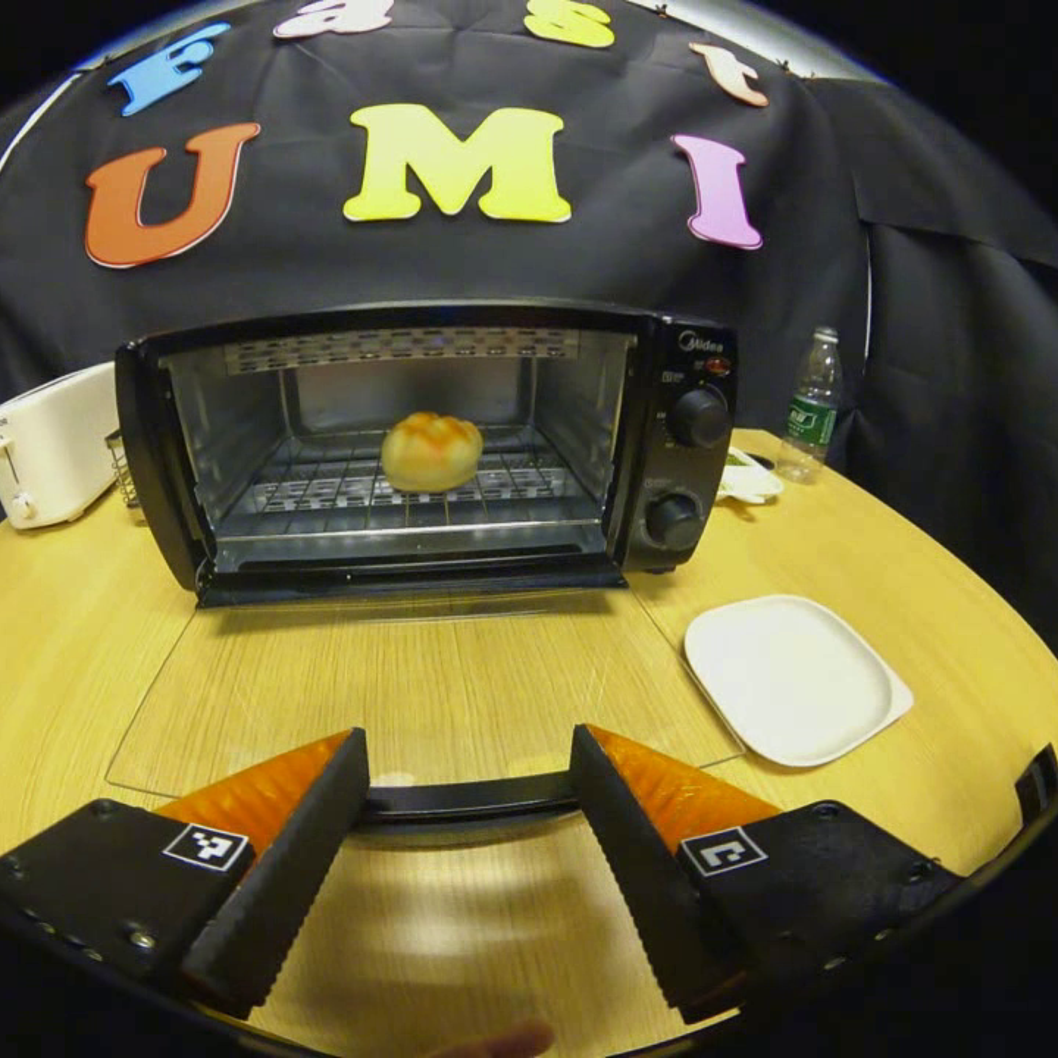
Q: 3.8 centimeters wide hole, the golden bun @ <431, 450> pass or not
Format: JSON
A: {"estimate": false}
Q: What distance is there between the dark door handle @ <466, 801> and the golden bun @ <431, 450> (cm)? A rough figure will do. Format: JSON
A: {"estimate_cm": 22}
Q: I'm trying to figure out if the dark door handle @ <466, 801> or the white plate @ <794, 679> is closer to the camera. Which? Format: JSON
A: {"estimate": "dark door handle"}
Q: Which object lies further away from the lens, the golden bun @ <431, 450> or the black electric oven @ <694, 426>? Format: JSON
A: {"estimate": "golden bun"}
